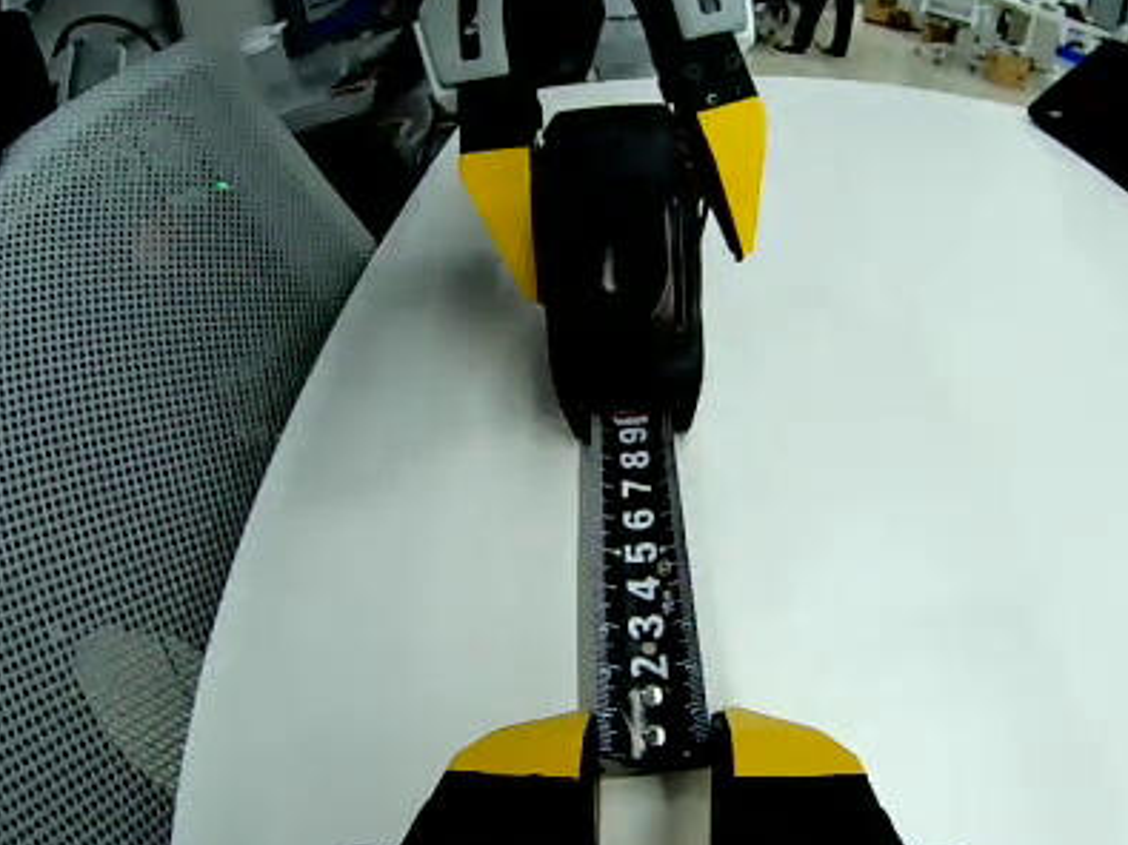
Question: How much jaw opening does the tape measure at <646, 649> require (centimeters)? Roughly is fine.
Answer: 2 centimeters

